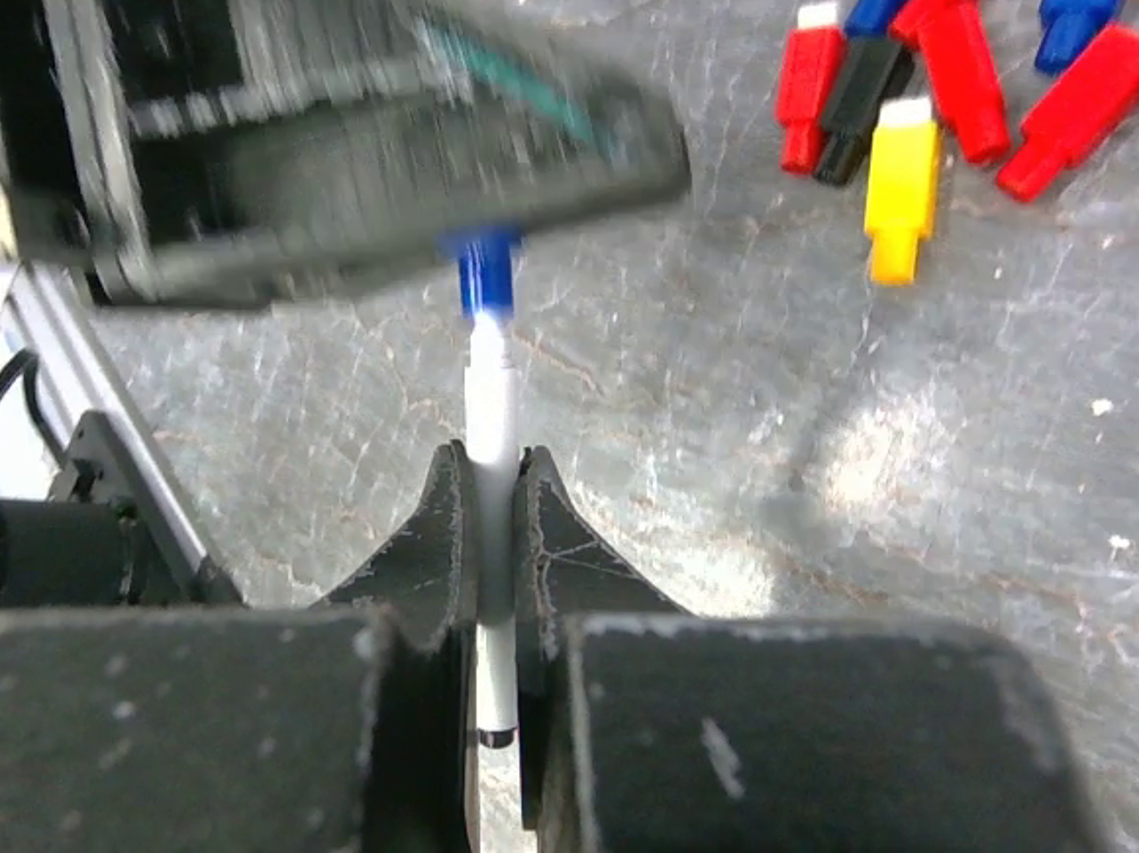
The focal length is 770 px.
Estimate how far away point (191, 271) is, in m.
0.111
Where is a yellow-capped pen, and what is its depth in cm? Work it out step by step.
Position in the image: (900, 165)
Endpoints: (893, 282), (911, 99)
Size in pixels = √((911 - 893)² + (282 - 99)²) = 184 px
Real size ≈ 4.2 cm
Distance from the camera = focal length × real size / size in pixels = 770 × 4.2 / 184 = 17.6 cm
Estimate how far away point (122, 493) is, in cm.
37.7
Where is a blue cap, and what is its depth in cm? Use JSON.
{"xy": [1071, 30], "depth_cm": 15.4}
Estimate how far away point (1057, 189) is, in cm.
16.0
